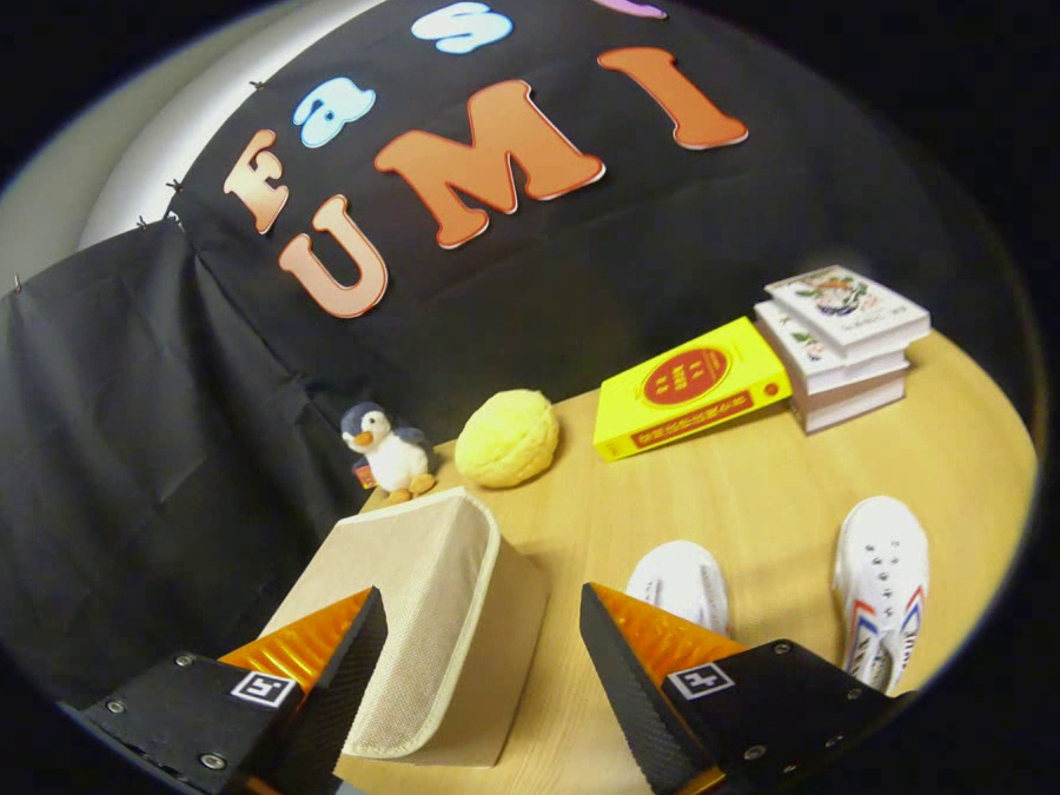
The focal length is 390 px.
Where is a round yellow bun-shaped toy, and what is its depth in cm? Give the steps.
Location: (510, 434)
Edges: (455, 464), (553, 415)
Apparent size = sqrt((553 - 455)^2 + (464 - 415)^2) = 110 px
Real size ≈ 16.4 cm
Distance from the camera = focal length * real size / apparent size = 390 * 16.4 / 110 = 58.1 cm
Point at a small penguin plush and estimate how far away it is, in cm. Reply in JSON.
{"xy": [396, 448], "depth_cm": 72.7}
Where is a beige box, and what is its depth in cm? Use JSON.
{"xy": [422, 548], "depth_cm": 28.2}
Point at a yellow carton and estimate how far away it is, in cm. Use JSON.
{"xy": [709, 381], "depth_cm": 42.2}
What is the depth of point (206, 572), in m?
0.78
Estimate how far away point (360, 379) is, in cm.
101.5
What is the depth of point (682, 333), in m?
0.64
